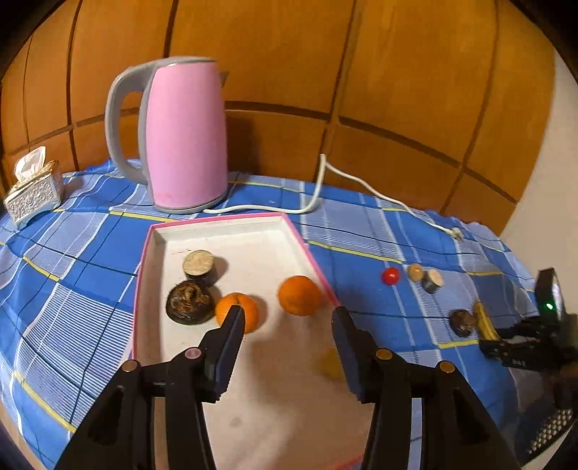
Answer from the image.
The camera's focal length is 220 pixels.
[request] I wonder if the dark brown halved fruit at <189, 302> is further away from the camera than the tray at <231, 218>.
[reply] no
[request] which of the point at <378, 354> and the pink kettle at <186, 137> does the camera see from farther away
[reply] Of the point at <378, 354> and the pink kettle at <186, 137>, the one farther from the camera is the pink kettle at <186, 137>.
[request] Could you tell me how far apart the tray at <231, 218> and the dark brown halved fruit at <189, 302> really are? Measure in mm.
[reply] distance from the tray at <231, 218> to the dark brown halved fruit at <189, 302> is roughly 139 mm
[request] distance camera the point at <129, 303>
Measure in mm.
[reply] From the viewpoint of this photo, the point at <129, 303> is 198 mm away.
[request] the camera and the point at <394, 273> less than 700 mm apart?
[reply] yes
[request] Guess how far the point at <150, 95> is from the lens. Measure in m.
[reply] The point at <150, 95> lies at roughly 0.199 m from the camera.
